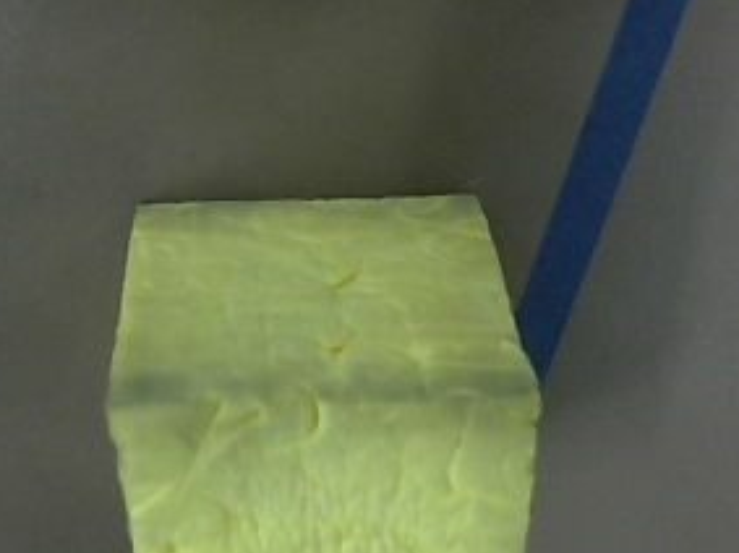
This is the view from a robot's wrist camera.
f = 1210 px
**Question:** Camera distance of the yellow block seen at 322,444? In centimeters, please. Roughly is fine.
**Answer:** The yellow block seen at 322,444 sits about 17 cm away.

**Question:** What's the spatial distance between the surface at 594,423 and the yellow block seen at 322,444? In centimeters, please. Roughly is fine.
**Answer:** Roughly 9 cm in a straight line.

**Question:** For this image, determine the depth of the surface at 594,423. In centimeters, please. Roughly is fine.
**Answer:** Roughly 25 cm.

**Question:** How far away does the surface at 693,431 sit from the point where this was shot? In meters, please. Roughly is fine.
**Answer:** Depth: 0.25 m.

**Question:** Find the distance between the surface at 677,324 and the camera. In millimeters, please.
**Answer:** It's about 239 mm away.

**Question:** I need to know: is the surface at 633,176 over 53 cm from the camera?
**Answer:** no

